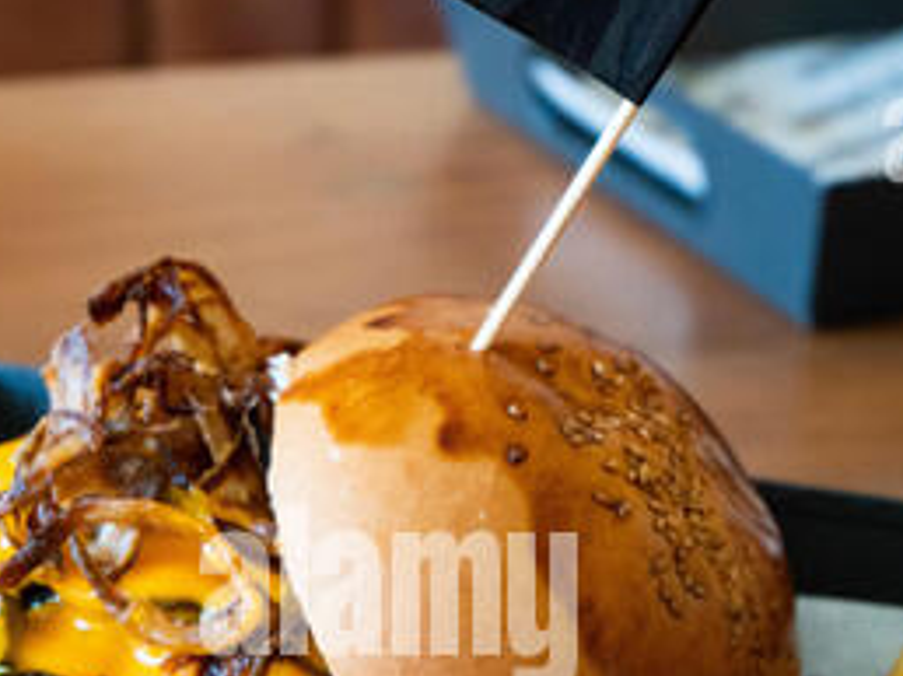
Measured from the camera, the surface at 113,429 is 0.500m away.
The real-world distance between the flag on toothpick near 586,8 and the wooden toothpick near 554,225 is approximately 0.032m.
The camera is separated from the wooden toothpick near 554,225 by 0.468m.
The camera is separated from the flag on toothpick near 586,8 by 0.456m.
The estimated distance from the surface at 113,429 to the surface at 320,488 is 0.058m.
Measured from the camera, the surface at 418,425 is 0.458m away.
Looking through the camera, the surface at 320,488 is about 0.454m away.
